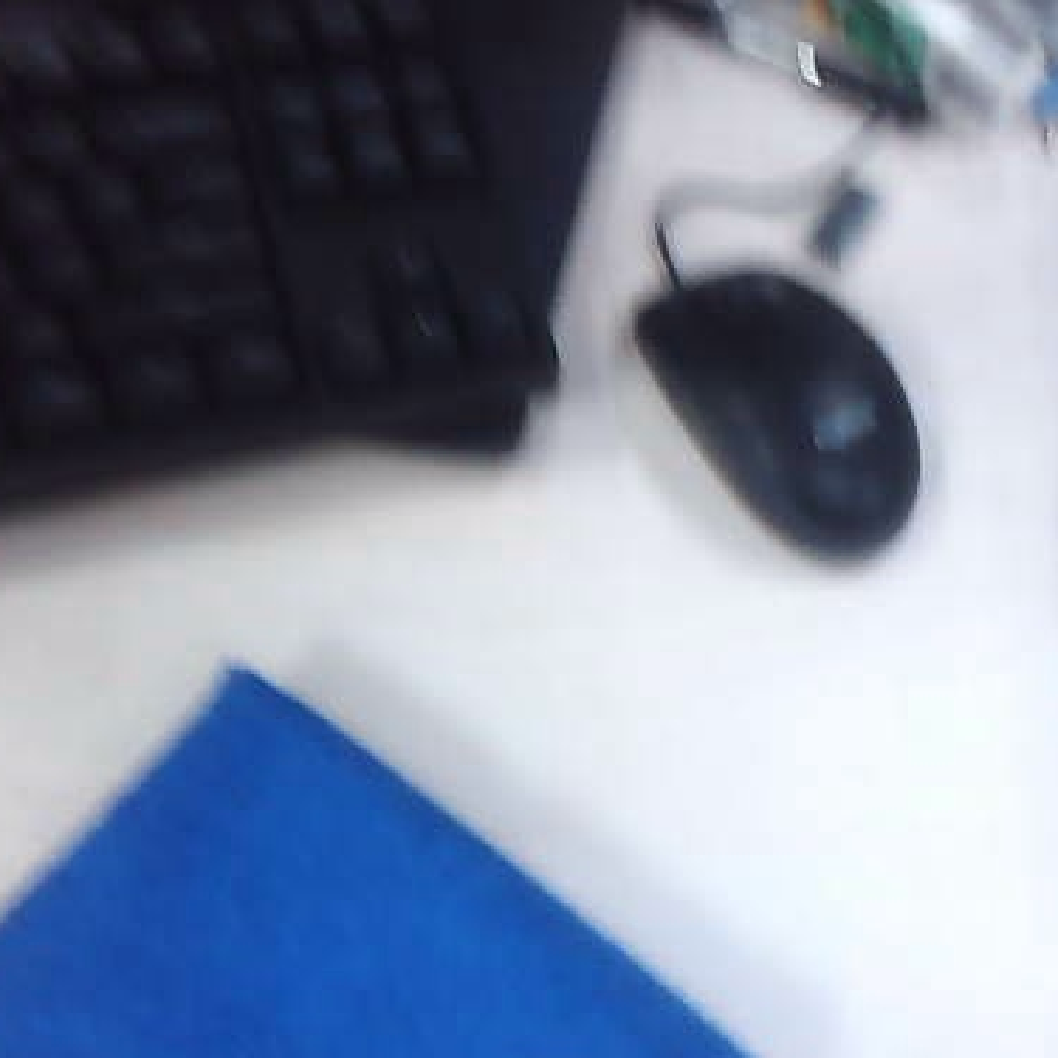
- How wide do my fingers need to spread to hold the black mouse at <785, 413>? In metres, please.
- Somewhere near 0.060 metres.
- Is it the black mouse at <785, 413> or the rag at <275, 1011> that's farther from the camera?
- The black mouse is further away.
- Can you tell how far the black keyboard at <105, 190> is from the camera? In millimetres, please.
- Approximately 348 millimetres.
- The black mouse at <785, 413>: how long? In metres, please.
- I'd say 0.103 metres.
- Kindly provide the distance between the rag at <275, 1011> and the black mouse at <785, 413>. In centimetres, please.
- It comes to 20.1 centimetres.
